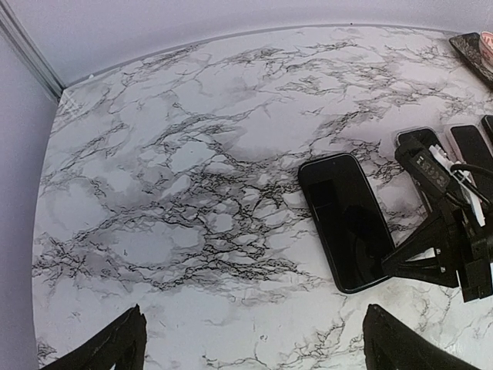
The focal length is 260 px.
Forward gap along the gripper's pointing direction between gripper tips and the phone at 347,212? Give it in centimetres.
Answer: roughly 16.9 centimeters
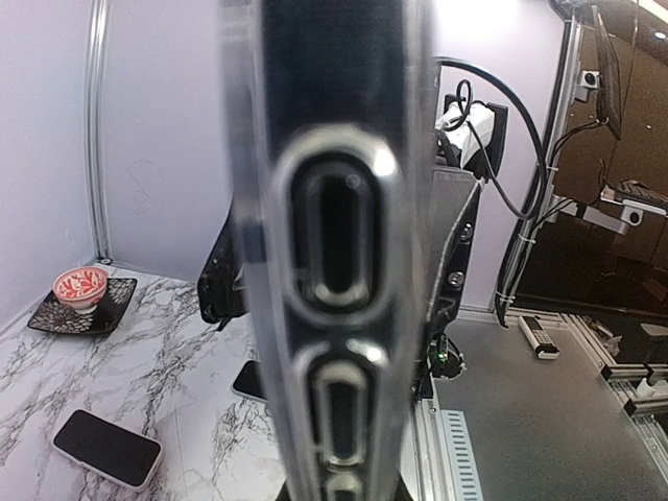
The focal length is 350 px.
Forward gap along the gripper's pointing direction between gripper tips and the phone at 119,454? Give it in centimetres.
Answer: roughly 13.1 centimeters
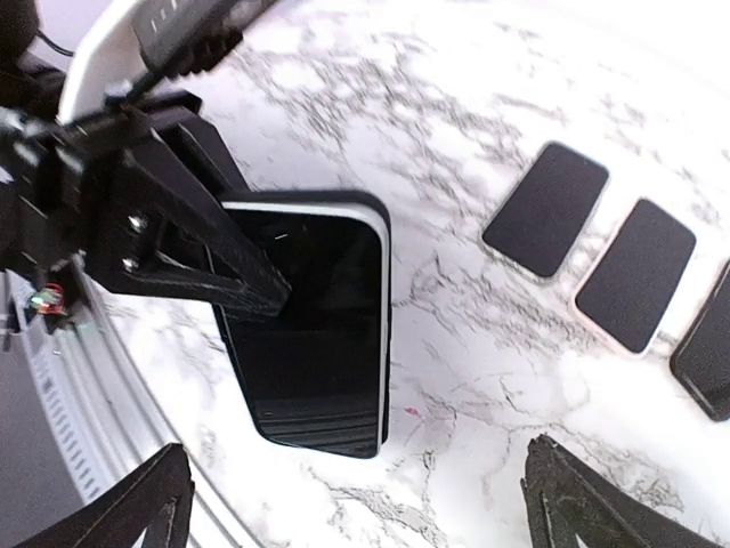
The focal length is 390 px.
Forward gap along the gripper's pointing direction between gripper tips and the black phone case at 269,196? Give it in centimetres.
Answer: roughly 6.2 centimeters
